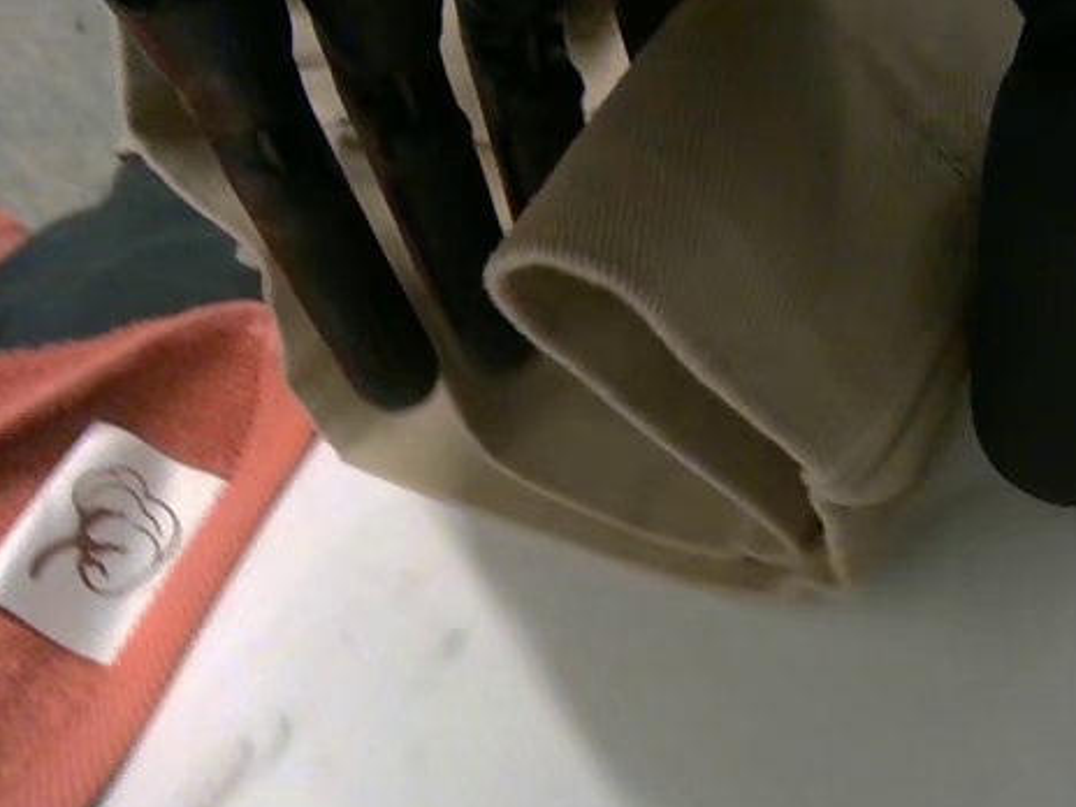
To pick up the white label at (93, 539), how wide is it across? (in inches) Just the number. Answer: 1.3
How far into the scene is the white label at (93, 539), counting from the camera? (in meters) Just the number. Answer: 0.199
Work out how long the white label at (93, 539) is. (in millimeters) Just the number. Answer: 48
